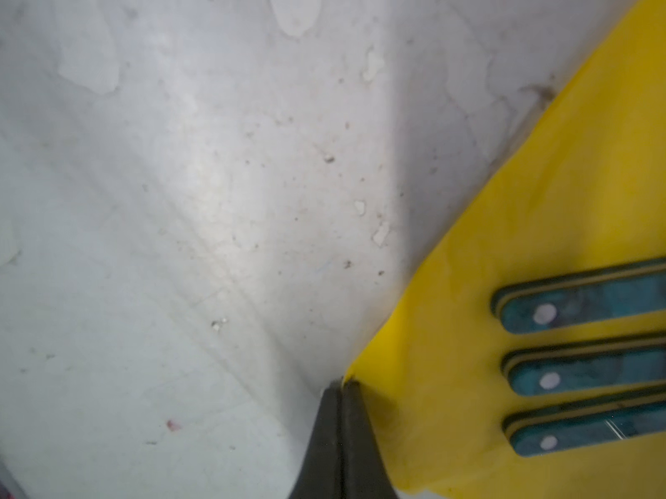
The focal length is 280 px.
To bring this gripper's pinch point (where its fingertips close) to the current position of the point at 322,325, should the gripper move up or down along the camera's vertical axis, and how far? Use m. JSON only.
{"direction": "up", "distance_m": 0.025}

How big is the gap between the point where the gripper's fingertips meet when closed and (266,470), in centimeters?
4.5

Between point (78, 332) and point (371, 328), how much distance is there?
0.295ft

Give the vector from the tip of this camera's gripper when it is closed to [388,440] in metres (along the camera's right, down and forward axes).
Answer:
(0.019, 0.017, 0.008)

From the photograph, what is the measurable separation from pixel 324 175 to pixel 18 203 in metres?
0.079

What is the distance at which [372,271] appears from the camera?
0.275ft

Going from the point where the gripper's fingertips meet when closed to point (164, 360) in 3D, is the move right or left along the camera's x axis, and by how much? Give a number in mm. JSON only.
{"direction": "left", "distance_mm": 55}

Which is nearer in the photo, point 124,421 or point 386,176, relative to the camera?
point 386,176

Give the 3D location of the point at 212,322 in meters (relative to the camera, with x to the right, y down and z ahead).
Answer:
(-0.037, 0.021, 0.088)

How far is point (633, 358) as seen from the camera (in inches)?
3.38

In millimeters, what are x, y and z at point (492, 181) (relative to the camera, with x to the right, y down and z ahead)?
(43, -17, 74)

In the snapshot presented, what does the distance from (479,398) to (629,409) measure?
52 millimetres

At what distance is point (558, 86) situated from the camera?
68mm

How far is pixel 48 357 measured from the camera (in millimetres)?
90

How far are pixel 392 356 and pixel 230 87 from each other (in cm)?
8.5

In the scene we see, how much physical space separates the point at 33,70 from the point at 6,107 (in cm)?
1.1

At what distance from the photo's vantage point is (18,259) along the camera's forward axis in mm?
79

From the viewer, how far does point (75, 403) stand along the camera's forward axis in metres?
0.097

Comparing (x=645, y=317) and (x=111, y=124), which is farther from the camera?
(x=645, y=317)

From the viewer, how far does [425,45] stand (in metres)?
0.064

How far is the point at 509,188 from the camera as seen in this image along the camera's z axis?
7.4 cm

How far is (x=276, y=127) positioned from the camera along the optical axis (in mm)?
69

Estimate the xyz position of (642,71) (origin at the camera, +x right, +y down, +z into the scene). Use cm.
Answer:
(7.4, -4.0, 6.4)

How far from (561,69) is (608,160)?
26 millimetres
